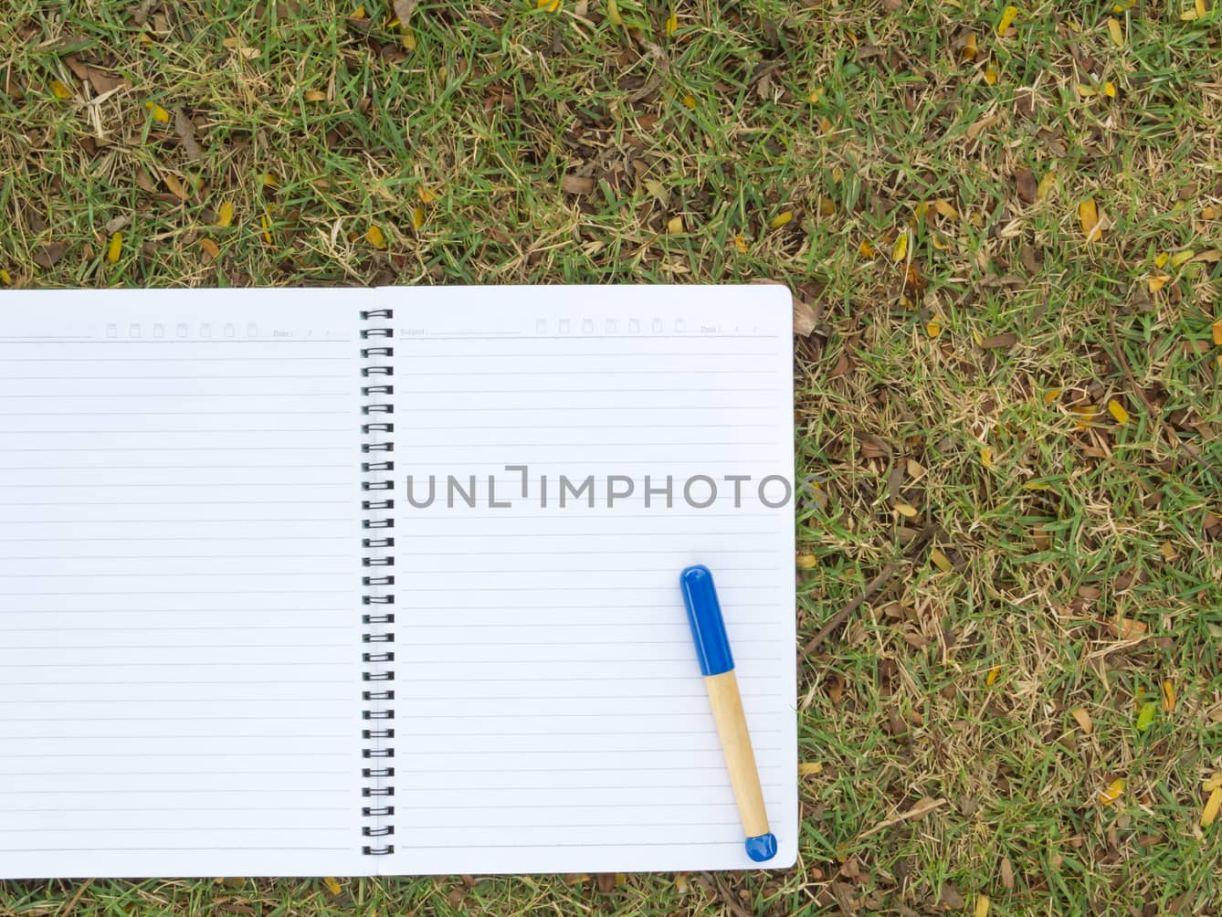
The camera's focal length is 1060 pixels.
How much length does the metal spiral binding have? Use cm.

Approximately 19.6 centimetres.

Distance of the blue pen cap near (706, 621) relative to the pen near (727, 706)? Use cm.

I'd say 3.1 centimetres.

how long is the blue pen cap
Use cm.

3.9 centimetres end to end.

The pen: how long? Use cm.

10.7 centimetres, roughly.

How wide is the metal spiral binding from the gripper's point of view? Use cm.

I'd estimate 1.1 centimetres.

How wide is the pen, so I know how far to open the claw? Use cm.

Close to 1.1 centimetres.

